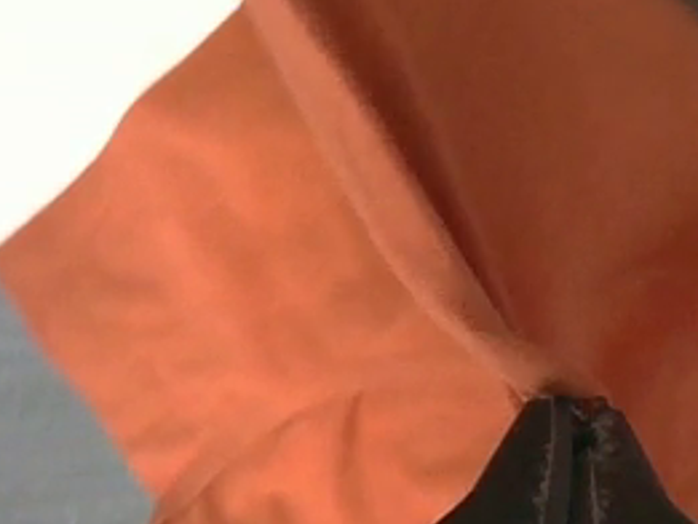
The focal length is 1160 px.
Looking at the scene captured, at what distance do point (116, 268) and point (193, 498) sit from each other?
0.228ft

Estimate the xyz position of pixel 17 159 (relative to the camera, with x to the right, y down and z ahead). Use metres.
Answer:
(-0.087, -0.028, 0.338)

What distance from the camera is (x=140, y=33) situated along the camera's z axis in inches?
11.99

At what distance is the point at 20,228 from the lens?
0.347 metres

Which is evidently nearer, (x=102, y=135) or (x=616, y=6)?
(x=616, y=6)

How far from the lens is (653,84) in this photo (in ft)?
0.719

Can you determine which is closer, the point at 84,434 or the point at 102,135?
the point at 102,135

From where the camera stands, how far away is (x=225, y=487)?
34.0 cm

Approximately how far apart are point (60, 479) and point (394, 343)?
135mm

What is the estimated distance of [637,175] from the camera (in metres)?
0.214

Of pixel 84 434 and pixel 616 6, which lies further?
pixel 84 434

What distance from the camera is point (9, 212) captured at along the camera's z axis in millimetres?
347

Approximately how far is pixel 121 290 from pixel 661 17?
0.175 metres

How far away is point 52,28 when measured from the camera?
316mm

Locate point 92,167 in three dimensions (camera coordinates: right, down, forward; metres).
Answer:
(-0.065, -0.025, 0.327)

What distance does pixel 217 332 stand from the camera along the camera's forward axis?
32.5cm

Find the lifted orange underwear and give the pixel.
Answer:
(541, 161)

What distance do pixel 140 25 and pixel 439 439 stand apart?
0.128 metres
